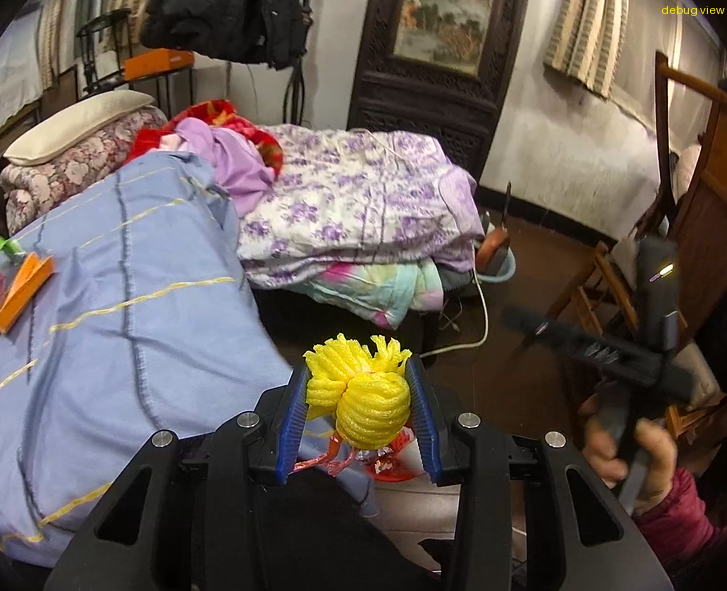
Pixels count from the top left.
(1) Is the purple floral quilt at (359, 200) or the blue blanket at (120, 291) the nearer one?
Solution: The blue blanket.
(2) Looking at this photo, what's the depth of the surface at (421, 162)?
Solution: Approx. 31.0 inches.
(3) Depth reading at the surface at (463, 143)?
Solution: Approx. 40.0 inches.
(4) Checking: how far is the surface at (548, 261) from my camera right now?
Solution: Approx. 49.4 inches.
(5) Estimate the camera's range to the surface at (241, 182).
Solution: Approx. 20.8 inches.
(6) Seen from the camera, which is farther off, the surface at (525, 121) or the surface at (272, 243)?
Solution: The surface at (525, 121).
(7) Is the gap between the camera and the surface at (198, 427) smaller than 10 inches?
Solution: Yes.
